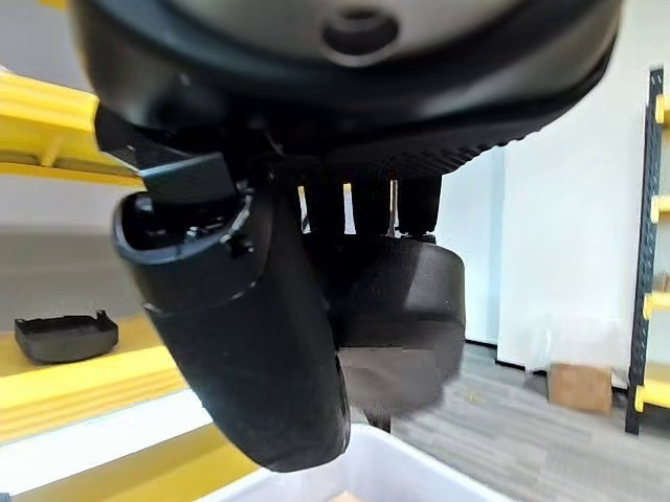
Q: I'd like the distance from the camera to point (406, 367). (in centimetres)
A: 9.2
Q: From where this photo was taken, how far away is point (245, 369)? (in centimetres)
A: 7.0
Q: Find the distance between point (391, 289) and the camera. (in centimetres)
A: 8.7
